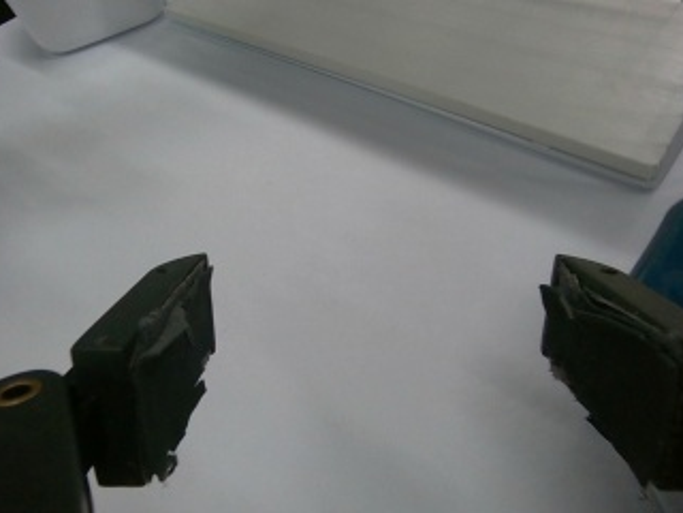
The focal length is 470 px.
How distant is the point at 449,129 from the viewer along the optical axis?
28.2 cm

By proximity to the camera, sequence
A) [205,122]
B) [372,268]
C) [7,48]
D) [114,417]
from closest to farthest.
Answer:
1. [114,417]
2. [372,268]
3. [205,122]
4. [7,48]

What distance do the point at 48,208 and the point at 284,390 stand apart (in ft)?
0.658

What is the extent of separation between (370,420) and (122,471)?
0.439 ft

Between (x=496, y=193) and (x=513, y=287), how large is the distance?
5.8cm

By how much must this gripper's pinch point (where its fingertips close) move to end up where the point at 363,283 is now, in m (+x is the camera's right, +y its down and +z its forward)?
(0.003, 0.007, 0.116)

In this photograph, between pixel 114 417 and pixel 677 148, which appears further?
pixel 677 148

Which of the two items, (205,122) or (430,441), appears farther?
(205,122)

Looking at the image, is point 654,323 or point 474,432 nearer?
point 654,323

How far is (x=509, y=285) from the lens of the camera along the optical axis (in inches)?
8.55

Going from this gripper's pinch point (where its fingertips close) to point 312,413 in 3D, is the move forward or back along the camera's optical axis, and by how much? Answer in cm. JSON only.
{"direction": "forward", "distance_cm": 8.2}

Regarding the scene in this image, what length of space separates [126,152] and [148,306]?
0.271 m

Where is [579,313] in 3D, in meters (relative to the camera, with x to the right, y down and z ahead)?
(0.044, 0.010, 0.085)

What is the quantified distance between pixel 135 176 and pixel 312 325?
164 millimetres

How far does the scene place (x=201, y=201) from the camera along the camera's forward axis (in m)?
0.275

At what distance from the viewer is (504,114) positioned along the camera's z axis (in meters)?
0.263

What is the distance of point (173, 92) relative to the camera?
0.342 metres

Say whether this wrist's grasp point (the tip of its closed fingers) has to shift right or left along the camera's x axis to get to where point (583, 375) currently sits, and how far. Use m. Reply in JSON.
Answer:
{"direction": "right", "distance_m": 0.037}

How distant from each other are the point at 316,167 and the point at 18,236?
18.5cm

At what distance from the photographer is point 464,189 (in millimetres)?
254

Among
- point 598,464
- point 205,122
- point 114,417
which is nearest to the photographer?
point 114,417

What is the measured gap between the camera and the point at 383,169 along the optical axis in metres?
0.270

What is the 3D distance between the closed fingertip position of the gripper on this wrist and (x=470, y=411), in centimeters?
10.4

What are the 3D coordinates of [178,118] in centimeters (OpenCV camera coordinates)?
(-11.4, -9.7, 32.4)

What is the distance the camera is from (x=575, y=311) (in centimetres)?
8.6

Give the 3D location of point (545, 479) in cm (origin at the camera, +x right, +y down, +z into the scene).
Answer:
(7.5, 8.2, 17.0)

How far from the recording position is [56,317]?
23.9cm
